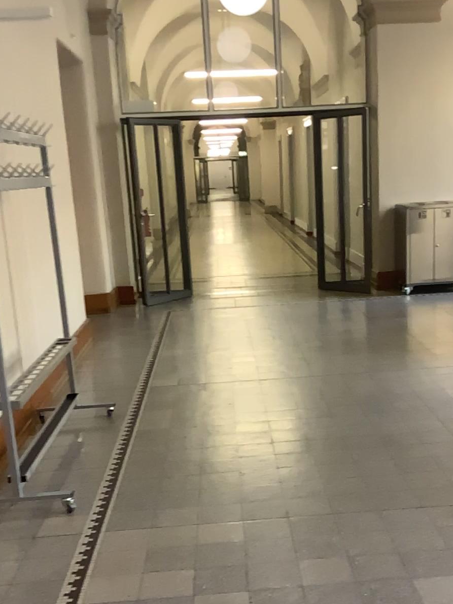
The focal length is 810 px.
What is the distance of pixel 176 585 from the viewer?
296 centimetres

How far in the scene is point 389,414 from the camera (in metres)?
4.73

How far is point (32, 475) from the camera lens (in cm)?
411

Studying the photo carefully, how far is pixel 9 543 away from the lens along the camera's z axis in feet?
11.1

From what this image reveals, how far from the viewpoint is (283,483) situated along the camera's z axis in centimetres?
387

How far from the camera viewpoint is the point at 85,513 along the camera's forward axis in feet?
12.0

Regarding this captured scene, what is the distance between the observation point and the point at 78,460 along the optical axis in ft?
14.2

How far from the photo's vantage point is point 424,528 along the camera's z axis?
10.7 ft

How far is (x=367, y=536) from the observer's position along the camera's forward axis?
324cm
